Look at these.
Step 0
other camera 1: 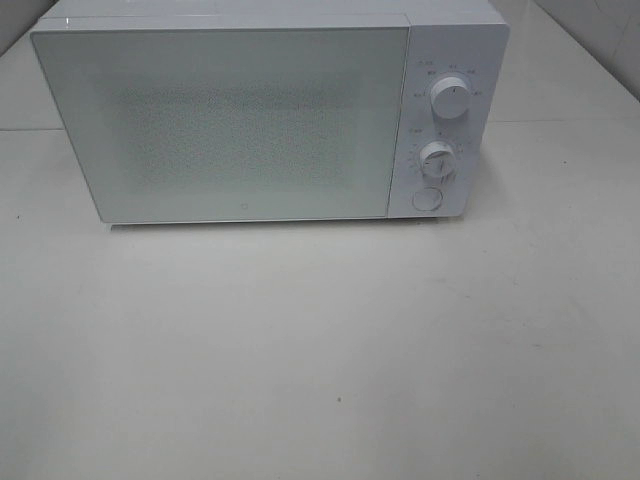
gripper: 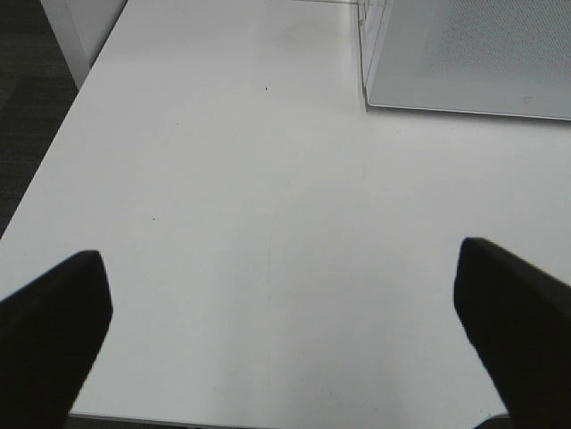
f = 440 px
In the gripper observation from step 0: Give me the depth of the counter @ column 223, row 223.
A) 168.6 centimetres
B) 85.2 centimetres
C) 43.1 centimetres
C
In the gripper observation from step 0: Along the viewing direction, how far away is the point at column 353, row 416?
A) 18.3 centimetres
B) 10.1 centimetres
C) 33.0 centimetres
C
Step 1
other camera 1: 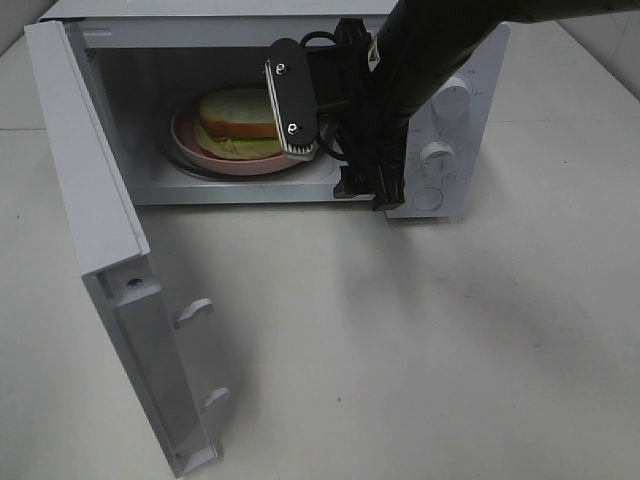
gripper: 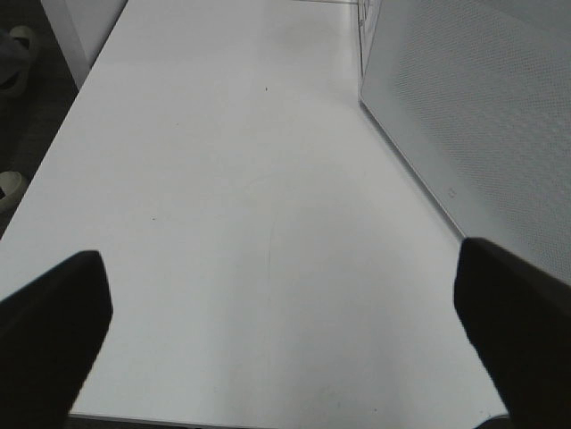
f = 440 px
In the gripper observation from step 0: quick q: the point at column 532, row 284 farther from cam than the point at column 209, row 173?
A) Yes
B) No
B
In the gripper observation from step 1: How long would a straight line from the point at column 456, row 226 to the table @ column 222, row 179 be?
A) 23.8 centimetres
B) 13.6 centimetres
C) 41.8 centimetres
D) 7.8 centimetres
A
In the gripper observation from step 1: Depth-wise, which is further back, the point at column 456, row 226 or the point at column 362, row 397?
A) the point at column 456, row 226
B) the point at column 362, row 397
A
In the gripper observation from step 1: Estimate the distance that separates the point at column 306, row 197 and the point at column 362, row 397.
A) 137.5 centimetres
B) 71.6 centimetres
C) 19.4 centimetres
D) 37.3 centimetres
C
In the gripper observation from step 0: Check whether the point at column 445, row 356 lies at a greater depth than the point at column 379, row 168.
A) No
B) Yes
A
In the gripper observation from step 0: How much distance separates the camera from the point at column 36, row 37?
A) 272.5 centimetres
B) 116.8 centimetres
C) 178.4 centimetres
C
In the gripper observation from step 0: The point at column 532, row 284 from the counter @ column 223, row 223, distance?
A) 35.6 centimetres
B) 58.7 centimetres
A
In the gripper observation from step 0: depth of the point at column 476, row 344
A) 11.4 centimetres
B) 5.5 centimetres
A
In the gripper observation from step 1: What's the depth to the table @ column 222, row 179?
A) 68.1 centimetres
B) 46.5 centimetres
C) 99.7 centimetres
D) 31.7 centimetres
B
